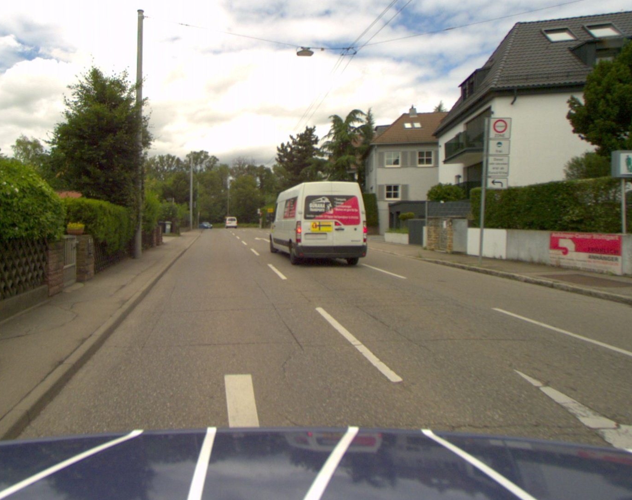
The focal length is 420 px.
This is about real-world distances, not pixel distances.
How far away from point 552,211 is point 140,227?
12013 millimetres

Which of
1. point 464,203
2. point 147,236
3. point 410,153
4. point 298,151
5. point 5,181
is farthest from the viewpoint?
point 298,151

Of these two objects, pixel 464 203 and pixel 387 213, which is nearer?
pixel 464 203

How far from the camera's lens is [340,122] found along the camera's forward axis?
4378 cm

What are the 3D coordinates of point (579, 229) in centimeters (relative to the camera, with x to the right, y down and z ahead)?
(626, -57, 1242)

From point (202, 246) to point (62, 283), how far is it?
15.0 meters

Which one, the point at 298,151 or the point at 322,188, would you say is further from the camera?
the point at 298,151

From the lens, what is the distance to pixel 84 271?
26.8 feet

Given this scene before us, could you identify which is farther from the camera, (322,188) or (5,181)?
(322,188)

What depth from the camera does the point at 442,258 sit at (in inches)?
588

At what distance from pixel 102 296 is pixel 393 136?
34.8 metres

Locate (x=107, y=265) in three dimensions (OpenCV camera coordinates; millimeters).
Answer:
(-5609, 456, 10345)

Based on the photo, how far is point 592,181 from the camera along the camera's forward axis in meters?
12.1

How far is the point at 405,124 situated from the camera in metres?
40.5

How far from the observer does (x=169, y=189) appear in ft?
150

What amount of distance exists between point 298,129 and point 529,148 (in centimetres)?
3517

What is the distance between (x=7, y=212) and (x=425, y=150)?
139ft

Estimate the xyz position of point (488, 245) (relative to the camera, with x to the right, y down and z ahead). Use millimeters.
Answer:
(5403, -222, 15813)

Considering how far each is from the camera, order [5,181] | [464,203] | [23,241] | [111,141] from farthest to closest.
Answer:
[464,203] > [111,141] > [23,241] > [5,181]

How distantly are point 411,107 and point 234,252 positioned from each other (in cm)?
3175

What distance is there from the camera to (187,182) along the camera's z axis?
4806cm

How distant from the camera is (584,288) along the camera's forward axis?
9.90m

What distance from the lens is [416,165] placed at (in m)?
39.4
